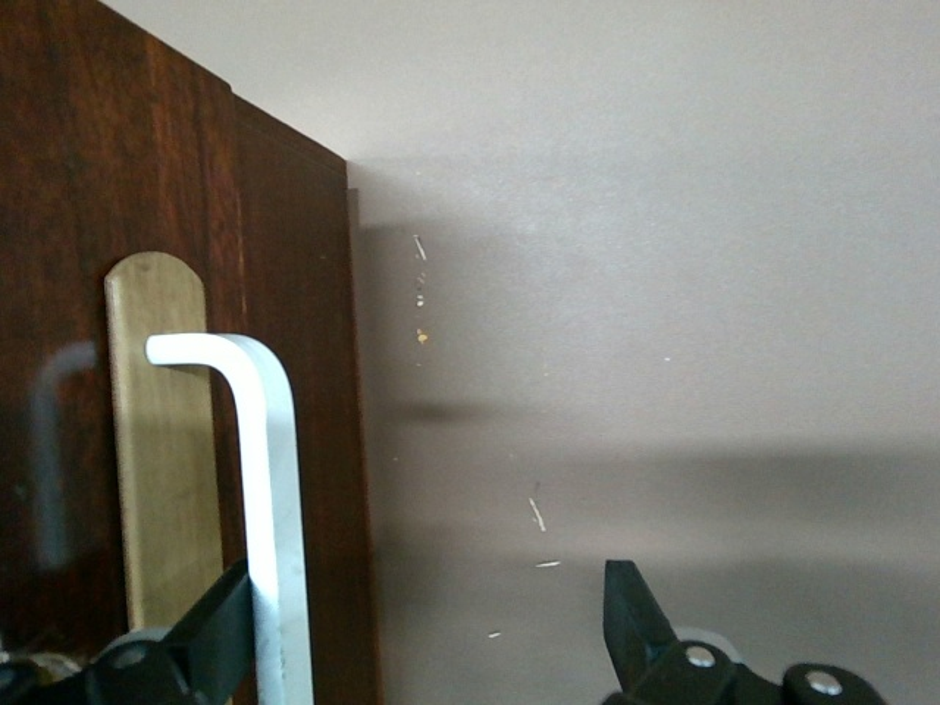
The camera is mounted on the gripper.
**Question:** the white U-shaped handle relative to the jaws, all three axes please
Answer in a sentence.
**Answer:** 0.041 m left, 0.061 m up and 0.025 m back to get there.

